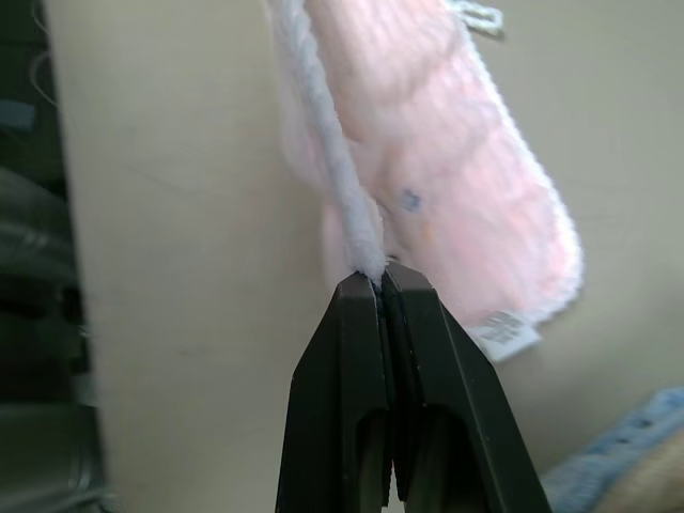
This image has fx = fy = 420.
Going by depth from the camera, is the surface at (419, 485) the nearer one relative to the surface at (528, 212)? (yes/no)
Yes.

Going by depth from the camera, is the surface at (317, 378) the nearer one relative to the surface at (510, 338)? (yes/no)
Yes.

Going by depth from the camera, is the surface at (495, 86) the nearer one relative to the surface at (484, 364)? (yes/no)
No.

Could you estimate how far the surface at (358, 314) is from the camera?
2.8 inches.

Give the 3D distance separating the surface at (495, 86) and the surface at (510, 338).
Looks like 6.7 inches.

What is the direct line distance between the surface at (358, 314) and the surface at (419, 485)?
Around 1.1 inches, point to point.

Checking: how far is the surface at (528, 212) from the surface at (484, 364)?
approx 7.7 inches

